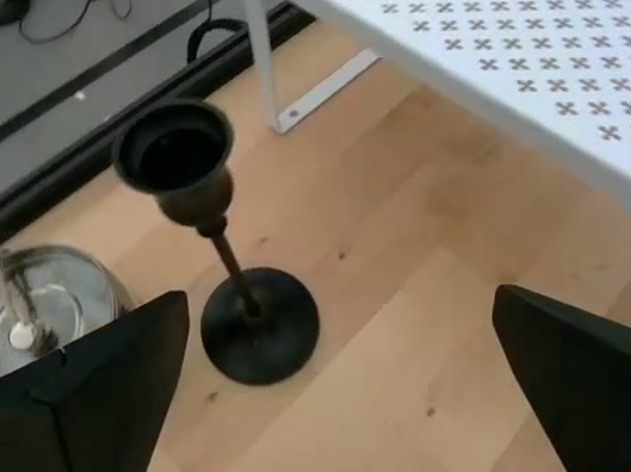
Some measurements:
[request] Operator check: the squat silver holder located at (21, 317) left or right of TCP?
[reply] Left, as far as I can tell.
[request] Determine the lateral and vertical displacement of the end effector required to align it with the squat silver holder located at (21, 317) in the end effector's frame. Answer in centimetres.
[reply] It's 12.4 centimetres left and 4.4 centimetres down.
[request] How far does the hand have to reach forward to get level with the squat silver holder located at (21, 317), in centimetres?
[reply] 6.5 centimetres forward.
